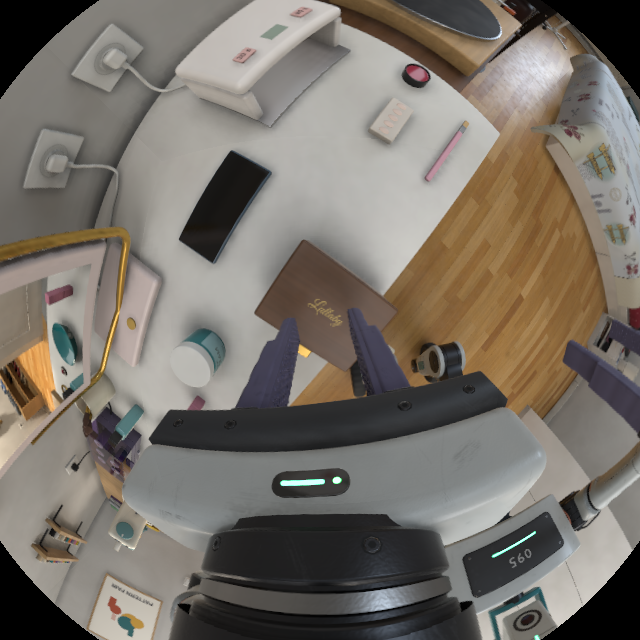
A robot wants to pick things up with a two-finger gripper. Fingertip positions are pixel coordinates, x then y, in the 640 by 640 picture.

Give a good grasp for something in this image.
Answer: [[199, 192], [248, 222]]

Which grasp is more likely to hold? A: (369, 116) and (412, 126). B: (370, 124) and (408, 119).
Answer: A

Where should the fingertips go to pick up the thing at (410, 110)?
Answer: [[372, 110], [407, 133]]

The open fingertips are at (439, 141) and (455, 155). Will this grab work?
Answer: Yes

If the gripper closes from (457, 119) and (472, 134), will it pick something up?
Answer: No

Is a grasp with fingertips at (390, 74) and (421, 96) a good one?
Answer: No

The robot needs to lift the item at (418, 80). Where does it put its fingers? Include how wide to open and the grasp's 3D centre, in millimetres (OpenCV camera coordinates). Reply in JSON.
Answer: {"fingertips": [[396, 67], [433, 88]], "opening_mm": 62, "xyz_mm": [139, -354, 188]}

